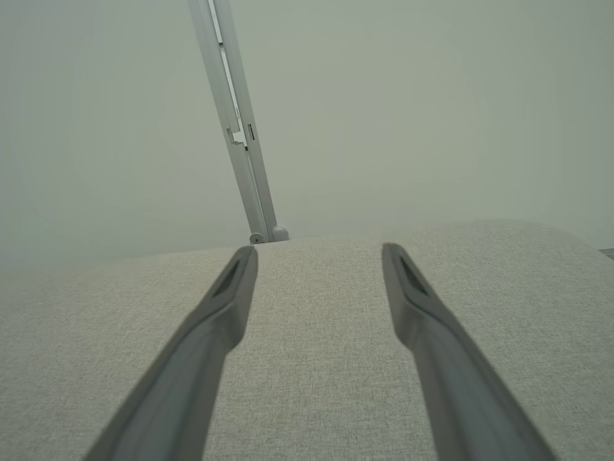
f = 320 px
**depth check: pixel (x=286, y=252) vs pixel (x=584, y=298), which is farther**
pixel (x=286, y=252)

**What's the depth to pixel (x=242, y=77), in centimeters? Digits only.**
65.7

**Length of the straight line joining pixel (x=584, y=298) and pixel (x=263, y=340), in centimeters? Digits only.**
30.6

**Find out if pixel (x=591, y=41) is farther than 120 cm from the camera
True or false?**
false

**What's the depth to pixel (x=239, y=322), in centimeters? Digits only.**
8.5

